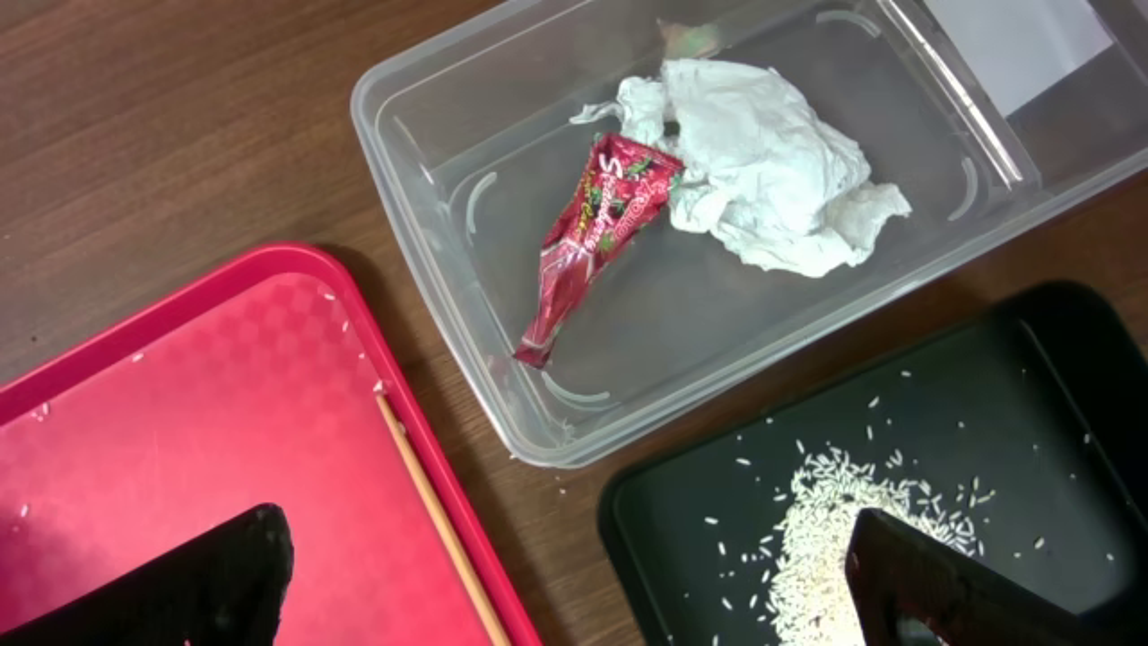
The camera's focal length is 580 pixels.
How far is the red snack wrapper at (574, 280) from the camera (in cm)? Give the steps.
Real span ≈ 13.4 cm
Edges: (530, 365), (645, 146)
Apparent span = sqrt((645 - 530)^2 + (365 - 146)^2) = 247 px
Distance from the camera = focal length * real span / apparent span = 580 * 13.4 / 247 = 31.5 cm
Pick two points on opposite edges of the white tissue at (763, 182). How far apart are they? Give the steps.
Real span ≈ 14.9 cm
Edges: (651, 80), (852, 264)
Apparent span = sqrt((852 - 651)^2 + (264 - 80)^2) = 273 px
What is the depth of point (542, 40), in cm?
27.4
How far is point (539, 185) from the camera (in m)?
0.339
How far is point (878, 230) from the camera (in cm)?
31.4
